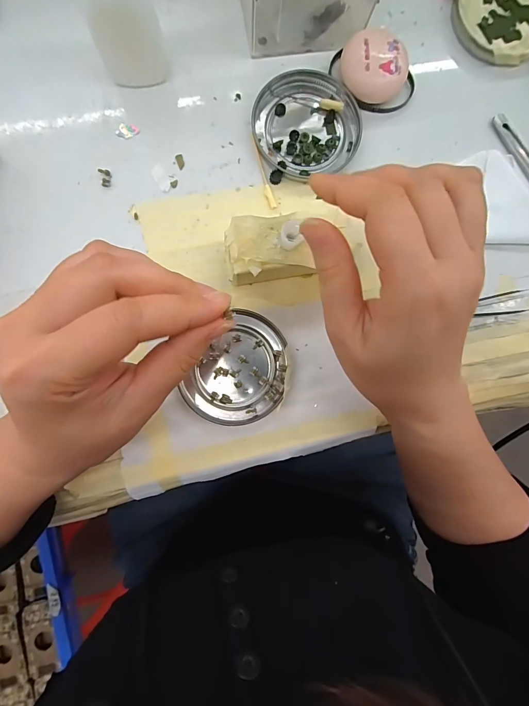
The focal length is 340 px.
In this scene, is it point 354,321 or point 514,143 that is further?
point 514,143

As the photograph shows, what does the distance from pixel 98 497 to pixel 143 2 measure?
1.038 feet

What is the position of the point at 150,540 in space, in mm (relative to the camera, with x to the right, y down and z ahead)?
(-134, 221, 402)

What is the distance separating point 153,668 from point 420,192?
0.838ft

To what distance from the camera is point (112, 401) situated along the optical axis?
14.8 centimetres

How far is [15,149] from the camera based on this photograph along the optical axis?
0.792 feet

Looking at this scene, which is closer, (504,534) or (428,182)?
(428,182)

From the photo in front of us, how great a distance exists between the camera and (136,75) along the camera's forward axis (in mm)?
236

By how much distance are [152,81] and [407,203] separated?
0.724ft

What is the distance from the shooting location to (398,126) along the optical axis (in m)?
0.263

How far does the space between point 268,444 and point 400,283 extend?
0.498 ft

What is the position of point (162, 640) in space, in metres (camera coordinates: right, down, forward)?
(-0.054, 0.153, 0.181)

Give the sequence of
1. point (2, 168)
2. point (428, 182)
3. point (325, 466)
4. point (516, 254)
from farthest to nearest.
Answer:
point (325, 466)
point (516, 254)
point (2, 168)
point (428, 182)

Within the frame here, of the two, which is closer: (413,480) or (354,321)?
(354,321)

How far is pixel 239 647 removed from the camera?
0.580ft

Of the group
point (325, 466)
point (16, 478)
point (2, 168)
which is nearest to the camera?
point (16, 478)

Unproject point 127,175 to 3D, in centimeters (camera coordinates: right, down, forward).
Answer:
(-9.9, -12.8, 24.6)

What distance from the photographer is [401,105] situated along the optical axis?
10.39 inches

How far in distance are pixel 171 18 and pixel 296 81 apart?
0.105 m

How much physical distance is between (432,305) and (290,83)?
0.729 ft

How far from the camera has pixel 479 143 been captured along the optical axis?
0.864ft

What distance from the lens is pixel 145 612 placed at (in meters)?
0.195

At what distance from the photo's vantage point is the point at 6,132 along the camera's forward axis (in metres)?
0.240
